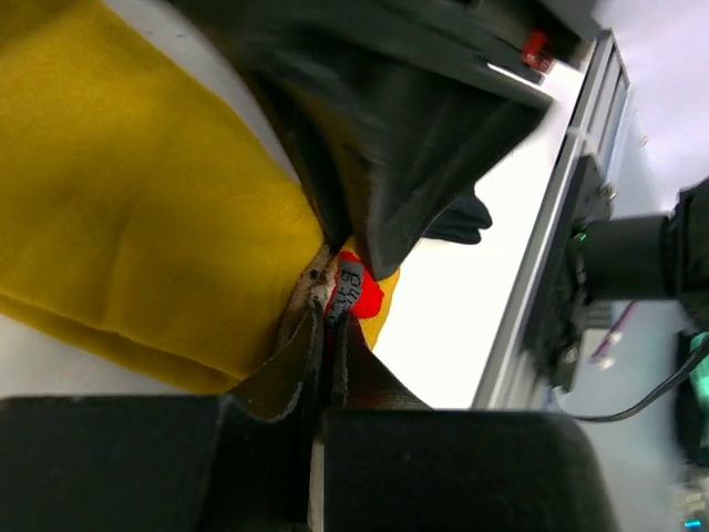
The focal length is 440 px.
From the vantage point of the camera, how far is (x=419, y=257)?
21.5 cm

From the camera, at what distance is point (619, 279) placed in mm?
299

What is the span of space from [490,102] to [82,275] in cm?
11.0

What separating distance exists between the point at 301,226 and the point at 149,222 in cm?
4.9

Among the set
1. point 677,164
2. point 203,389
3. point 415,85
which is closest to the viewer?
point 415,85

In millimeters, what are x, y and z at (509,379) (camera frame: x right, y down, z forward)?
(96, 68, 266)

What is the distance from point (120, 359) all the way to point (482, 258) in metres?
0.200

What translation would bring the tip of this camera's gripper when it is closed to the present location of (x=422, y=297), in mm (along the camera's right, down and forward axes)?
(40, -3, 66)

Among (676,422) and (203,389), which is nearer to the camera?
(203,389)

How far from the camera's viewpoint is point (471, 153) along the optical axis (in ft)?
0.381

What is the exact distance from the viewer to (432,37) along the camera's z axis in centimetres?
7.0

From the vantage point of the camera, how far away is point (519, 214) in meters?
0.294

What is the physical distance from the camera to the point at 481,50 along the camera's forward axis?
82 mm

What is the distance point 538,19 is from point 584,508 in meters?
0.101

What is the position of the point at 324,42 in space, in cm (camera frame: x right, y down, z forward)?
(-0.4, -3.3, 6.3)

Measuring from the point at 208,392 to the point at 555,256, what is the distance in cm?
26.3

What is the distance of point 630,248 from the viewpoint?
291mm

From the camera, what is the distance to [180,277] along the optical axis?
0.410ft

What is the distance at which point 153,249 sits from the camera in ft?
0.398

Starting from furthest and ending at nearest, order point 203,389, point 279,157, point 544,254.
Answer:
1. point 544,254
2. point 279,157
3. point 203,389

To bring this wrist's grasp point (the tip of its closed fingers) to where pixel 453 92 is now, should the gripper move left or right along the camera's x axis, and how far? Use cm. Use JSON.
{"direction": "right", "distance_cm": 2.9}

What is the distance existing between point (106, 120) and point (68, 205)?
0.025 meters

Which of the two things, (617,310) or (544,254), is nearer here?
(544,254)

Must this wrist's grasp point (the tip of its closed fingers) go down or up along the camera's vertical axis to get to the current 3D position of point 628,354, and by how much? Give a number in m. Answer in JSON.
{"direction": "down", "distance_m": 0.071}

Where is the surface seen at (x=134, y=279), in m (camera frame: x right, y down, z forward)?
(-0.060, 0.003, 0.118)

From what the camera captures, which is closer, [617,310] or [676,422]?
[617,310]

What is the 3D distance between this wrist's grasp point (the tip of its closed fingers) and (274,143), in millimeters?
67
